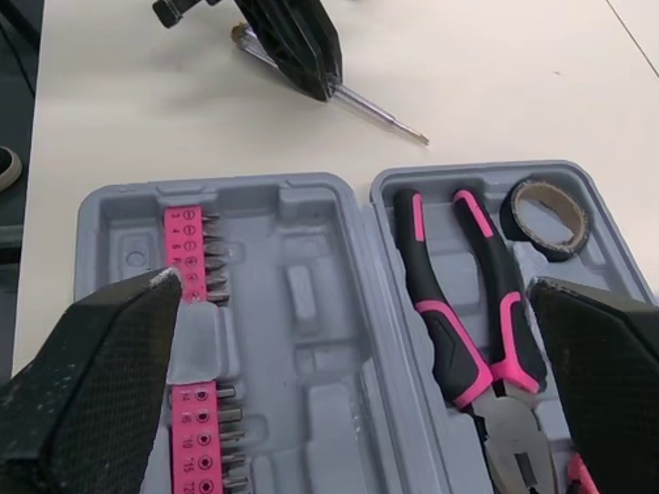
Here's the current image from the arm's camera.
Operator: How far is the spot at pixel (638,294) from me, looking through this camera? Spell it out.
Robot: twenty-three centimetres
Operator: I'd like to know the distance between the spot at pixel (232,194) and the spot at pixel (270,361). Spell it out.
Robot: eight centimetres
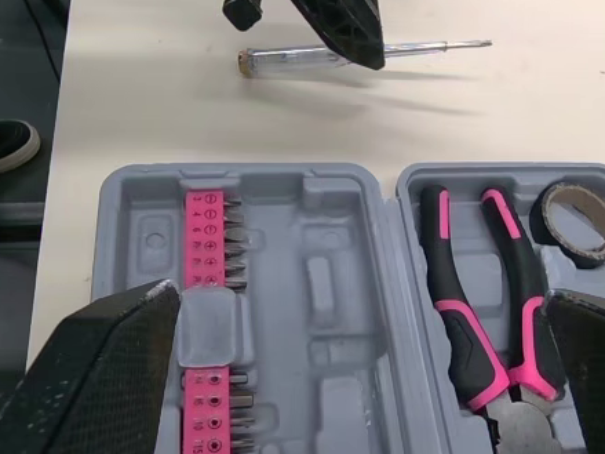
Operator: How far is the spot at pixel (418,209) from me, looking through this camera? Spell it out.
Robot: twenty-five centimetres
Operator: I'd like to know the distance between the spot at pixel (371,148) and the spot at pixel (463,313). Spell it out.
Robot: ten centimetres
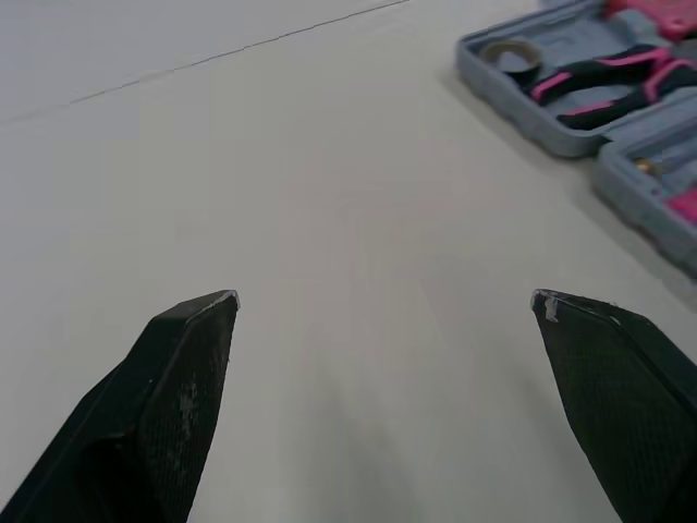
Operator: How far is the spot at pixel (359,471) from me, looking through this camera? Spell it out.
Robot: sixteen centimetres
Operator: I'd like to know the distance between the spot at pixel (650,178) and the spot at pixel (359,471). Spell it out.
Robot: nineteen centimetres
